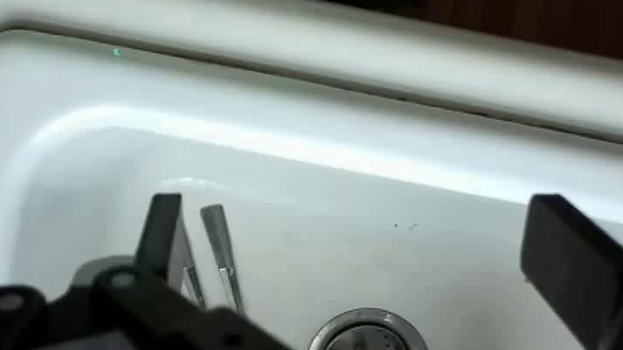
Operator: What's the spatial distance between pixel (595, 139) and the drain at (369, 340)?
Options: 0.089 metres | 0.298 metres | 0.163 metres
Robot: 0.298 metres
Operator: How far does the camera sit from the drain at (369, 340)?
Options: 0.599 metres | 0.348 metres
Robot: 0.599 metres
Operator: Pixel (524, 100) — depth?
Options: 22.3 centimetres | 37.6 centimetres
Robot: 37.6 centimetres
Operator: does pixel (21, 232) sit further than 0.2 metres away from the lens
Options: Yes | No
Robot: Yes
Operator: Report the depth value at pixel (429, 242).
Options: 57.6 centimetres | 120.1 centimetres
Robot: 57.6 centimetres
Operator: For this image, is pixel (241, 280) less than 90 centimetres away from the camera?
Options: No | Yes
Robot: Yes
